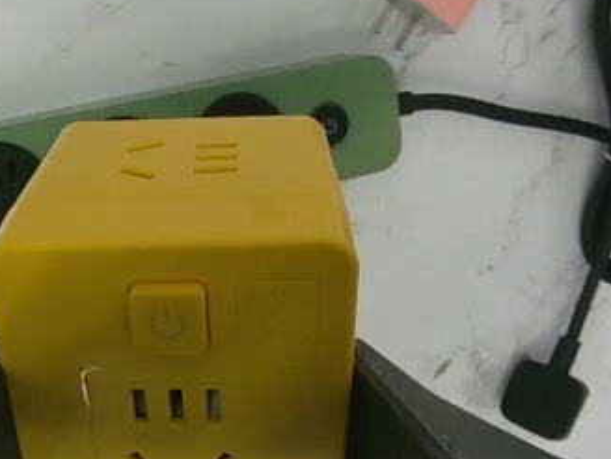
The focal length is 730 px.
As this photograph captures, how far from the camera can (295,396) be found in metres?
0.121

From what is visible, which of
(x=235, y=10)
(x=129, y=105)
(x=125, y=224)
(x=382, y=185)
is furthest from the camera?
(x=382, y=185)

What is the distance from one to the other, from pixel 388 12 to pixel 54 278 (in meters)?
0.240

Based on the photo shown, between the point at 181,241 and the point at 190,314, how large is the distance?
0.011m

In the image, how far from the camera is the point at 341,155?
29.0cm

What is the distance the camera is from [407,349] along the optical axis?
376mm

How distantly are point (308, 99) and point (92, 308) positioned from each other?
183mm

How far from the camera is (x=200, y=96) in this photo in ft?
0.870

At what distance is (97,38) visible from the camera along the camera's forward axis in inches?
10.58

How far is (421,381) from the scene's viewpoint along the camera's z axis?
0.387 metres

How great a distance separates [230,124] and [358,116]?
145 mm

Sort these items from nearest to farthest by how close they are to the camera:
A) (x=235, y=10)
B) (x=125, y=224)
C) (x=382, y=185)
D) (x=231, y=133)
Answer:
(x=125, y=224), (x=231, y=133), (x=235, y=10), (x=382, y=185)

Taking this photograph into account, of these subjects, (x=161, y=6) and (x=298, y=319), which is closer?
(x=298, y=319)

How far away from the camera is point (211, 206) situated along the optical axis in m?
0.118

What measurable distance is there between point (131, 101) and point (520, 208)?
206 mm

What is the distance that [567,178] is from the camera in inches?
15.03

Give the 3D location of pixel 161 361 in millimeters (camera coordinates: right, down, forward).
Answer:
(-23, 21, 115)

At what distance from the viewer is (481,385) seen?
40.5 centimetres

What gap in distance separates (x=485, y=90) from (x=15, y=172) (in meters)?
0.212

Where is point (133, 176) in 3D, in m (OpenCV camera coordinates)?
(-0.031, -0.009, 0.127)

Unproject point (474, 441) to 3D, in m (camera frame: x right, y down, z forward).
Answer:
(0.021, 0.027, 0.096)

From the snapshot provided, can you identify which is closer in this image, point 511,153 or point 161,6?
point 161,6

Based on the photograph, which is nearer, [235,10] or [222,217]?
[222,217]
